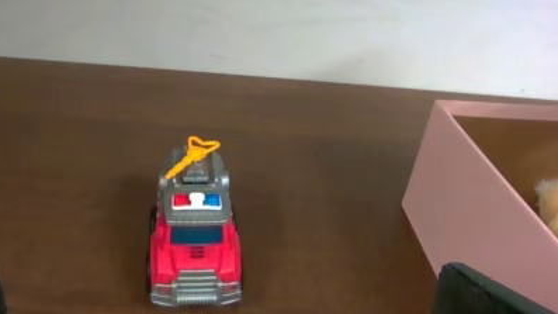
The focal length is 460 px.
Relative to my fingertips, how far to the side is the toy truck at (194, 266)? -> About 0.7 in to the left.
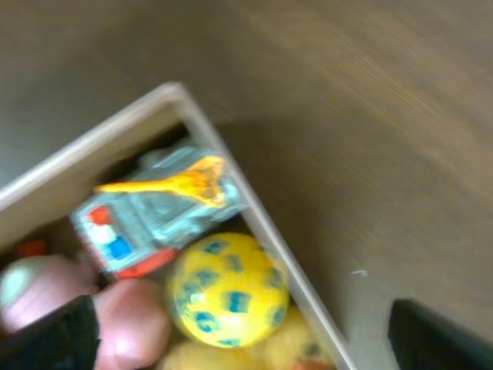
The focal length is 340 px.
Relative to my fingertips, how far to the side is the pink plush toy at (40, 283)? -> About 4.8 in to the left.
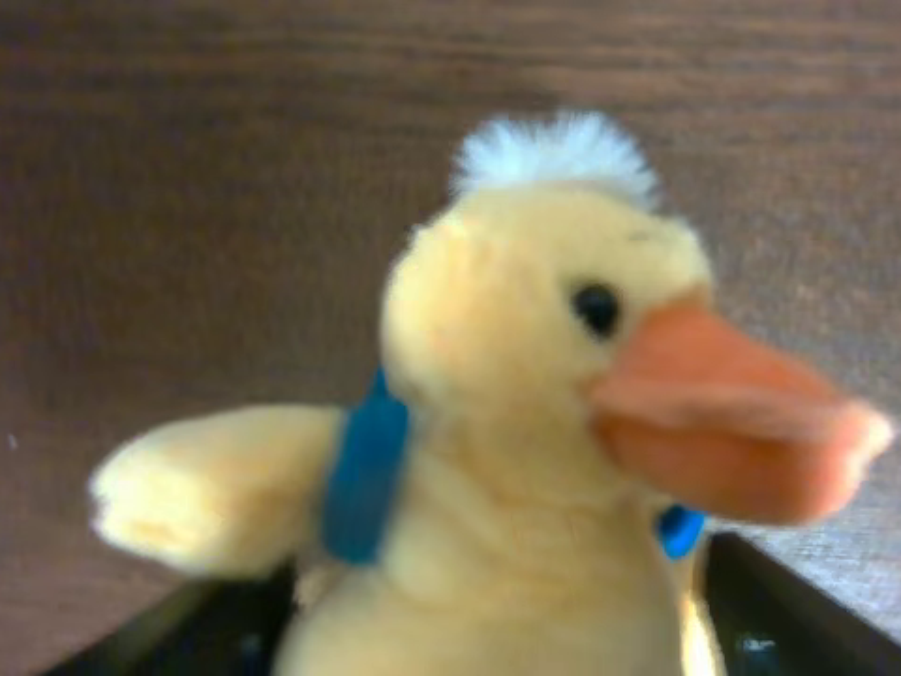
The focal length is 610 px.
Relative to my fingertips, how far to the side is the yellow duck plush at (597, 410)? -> About 0.5 in to the right.
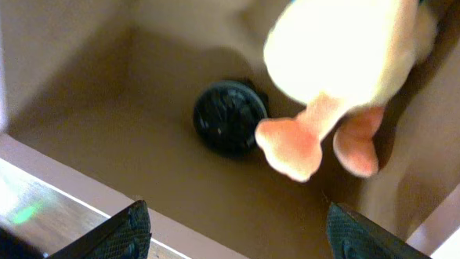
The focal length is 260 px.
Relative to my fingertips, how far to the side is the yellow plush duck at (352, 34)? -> About 1.8 in to the right.
